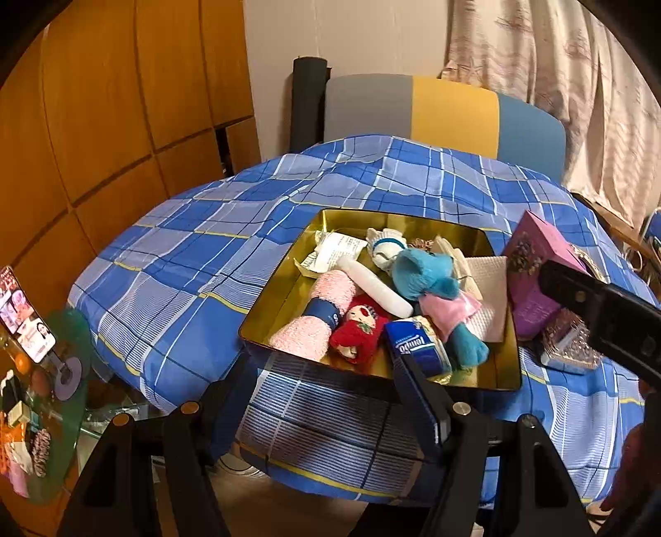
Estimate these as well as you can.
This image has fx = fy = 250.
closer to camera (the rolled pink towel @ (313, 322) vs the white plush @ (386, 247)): rolled pink towel
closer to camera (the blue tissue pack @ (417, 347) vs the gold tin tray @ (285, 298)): blue tissue pack
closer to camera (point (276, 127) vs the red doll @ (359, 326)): red doll @ (359, 326)
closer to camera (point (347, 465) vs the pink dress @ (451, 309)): point (347, 465)
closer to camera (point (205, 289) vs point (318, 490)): point (318, 490)
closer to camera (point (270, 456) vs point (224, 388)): point (224, 388)
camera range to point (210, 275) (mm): 385
